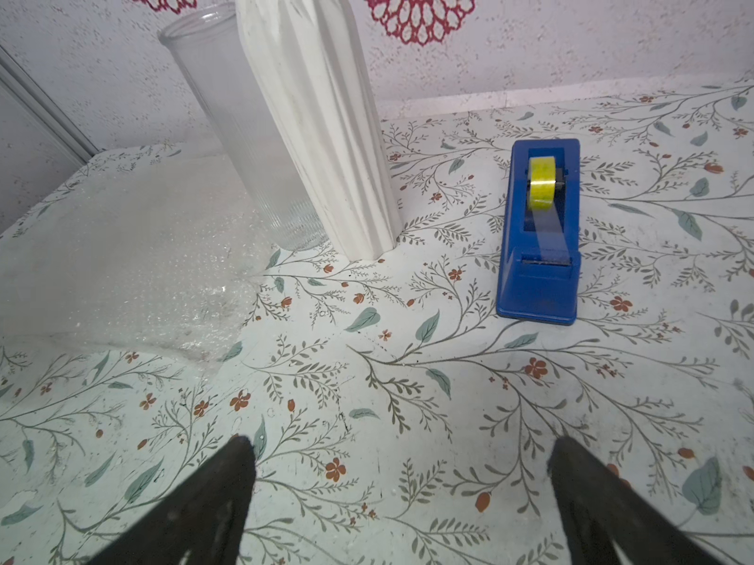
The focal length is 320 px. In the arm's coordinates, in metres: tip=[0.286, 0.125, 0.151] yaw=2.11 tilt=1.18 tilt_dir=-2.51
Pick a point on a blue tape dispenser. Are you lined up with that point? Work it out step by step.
Blue tape dispenser: at (541, 255)
Spot straight below the gripper: (451, 515)
Offset right in the image ≈ 0.079 m
Offset up in the image ≈ 0.131 m
Image right, in the arm's axes = (cos(yaw), sin(yaw)) = (cos(2.11), sin(2.11)) = (-0.513, 0.858)
Image up, in the arm's axes = (-sin(yaw), cos(yaw)) = (-0.858, -0.513)
Move = offset right × image right + offset up × image up = 0.079 × (-0.513, 0.858) + 0.131 × (-0.858, -0.513) = (-0.153, 0.001) m
Goal = tip + move = (0.286, 0.125) + (-0.153, 0.001) = (0.133, 0.126) m
Distance to move = √((-0.153)² + 0.001²) = 0.153 m
Lined up (within 0.02 m)? 0.153 ≥ 0.02, so no
